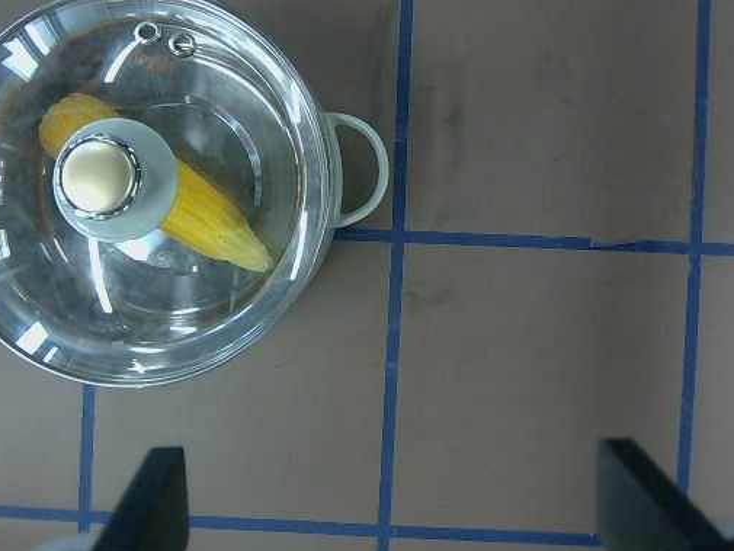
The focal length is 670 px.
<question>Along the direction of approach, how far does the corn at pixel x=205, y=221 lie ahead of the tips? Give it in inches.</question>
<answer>The fingertips would draw level with the corn at pixel x=205, y=221 after a forward move of 11.7 in.</answer>
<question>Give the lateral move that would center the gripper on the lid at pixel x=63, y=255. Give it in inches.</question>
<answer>For the fingers to line up with the lid at pixel x=63, y=255, the hand should shift 8.1 in left.</answer>
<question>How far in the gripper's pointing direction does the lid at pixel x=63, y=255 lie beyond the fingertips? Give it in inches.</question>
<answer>In the gripper's forward direction, the gap from the tips to the lid at pixel x=63, y=255 measures 12.4 in.</answer>
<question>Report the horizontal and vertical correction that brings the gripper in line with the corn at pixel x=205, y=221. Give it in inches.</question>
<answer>Aiming the tool tip at the corn at pixel x=205, y=221 without moving forward requires 4.0 in left and 0.9 in up.</answer>
